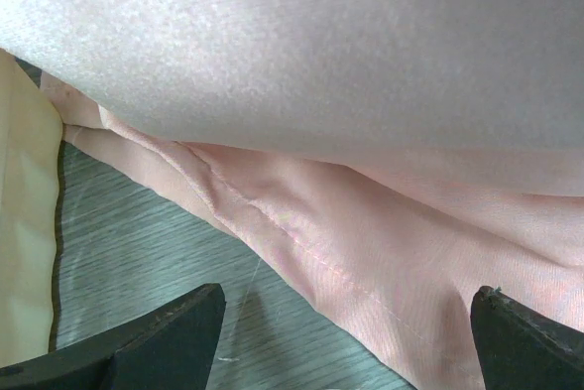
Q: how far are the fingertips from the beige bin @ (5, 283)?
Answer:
Close to 128 millimetres.
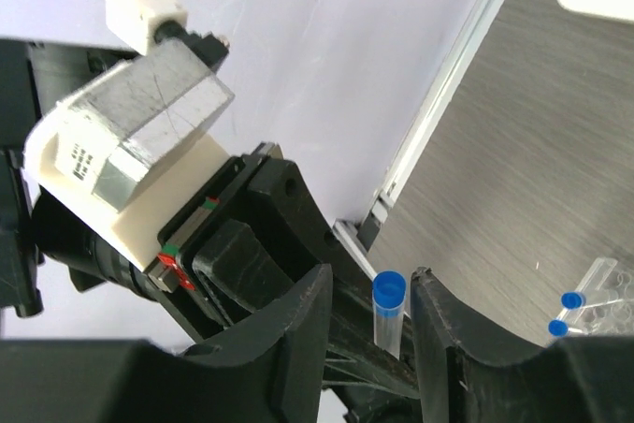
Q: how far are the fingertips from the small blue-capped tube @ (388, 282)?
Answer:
Close to 12 millimetres.
